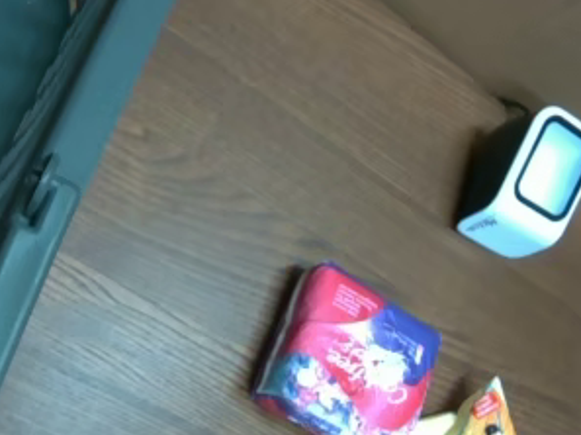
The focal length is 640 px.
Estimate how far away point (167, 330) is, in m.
0.500
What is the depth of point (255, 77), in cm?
55.1
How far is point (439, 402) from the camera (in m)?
0.607
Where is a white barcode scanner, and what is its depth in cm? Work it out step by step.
Position in the image: (538, 157)
Edge pixels: (491, 249), (561, 111)
Span in pixels = √((561 − 491)² + (249 − 111)²) = 155 px
Real span ≈ 13.9 cm
Depth = focal length × real span / span in pixels = 640 × 13.9 / 155 = 57.4 cm
